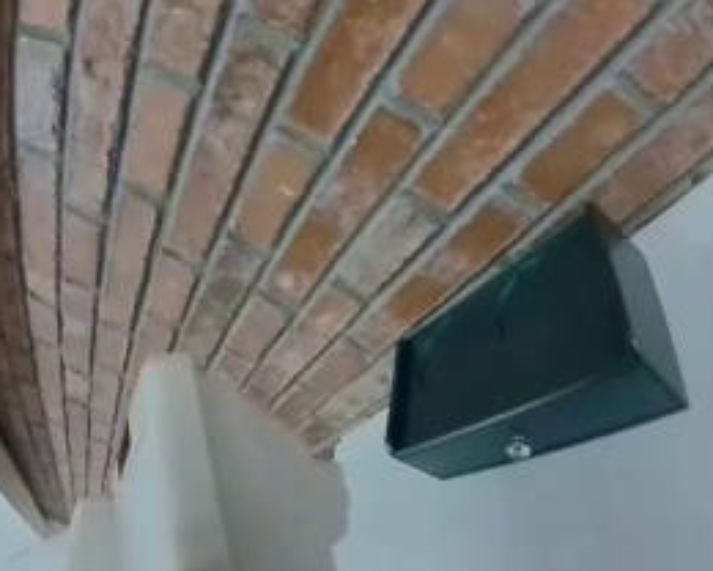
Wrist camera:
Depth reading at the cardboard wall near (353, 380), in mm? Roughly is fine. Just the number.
no cardboard wall visible
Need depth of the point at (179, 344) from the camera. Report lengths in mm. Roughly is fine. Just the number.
539
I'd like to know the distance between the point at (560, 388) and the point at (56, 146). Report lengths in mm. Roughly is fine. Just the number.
476
